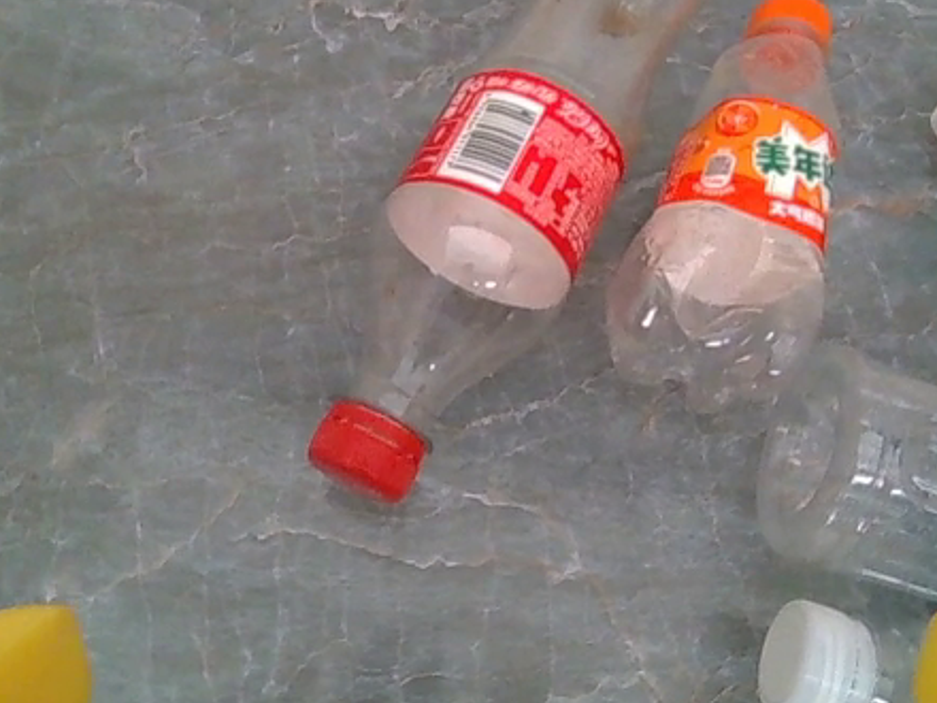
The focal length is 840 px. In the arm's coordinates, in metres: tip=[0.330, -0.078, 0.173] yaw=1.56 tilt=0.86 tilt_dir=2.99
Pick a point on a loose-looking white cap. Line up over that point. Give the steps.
Loose-looking white cap: pixel (820, 661)
Going straight down, the gripper lands at: (421, 672)
Gap right in the image ≈ 0.100 m
Gap up in the image ≈ 0.001 m
Image right, in the arm's axes = (cos(yaw), sin(yaw)) = (cos(1.56), sin(1.56)) = (0.011, 1.000)
Image up, in the arm's axes = (-sin(yaw), cos(yaw)) = (-1.000, 0.011)
Move = gap right × image right + gap up × image up = 0.100 × (0.011, 1.000) + 0.001 × (-1.000, 0.011) = (0.000, 0.100) m
Target = tip + move = (0.330, -0.078) + (0.000, 0.100) = (0.330, 0.022) m
Distance to move = √(0.000² + 0.100²) = 0.100 m
Lined up already (within 0.02 m)? 0.100 ≥ 0.02, so no
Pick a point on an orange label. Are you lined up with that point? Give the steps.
Orange label: pixel (759, 156)
Going straight down, the gripper lands at: (421, 672)
Gap right in the image ≈ 0.095 m
Gap up in the image ≈ 0.142 m
Image right, in the arm's axes = (cos(yaw), sin(yaw)) = (cos(1.56), sin(1.56)) = (0.011, 1.000)
Image up, in the arm's axes = (-sin(yaw), cos(yaw)) = (-1.000, 0.011)
Move = gap right × image right + gap up × image up = 0.095 × (0.011, 1.000) + 0.142 × (-1.000, 0.011) = (-0.141, 0.097) m
Target = tip + move = (0.330, -0.078) + (-0.141, 0.097) = (0.189, 0.019) m
Distance to move = √((-0.141)² + 0.097²) = 0.171 m
Lined up (within 0.02 m)? 0.171 ≥ 0.02, so no
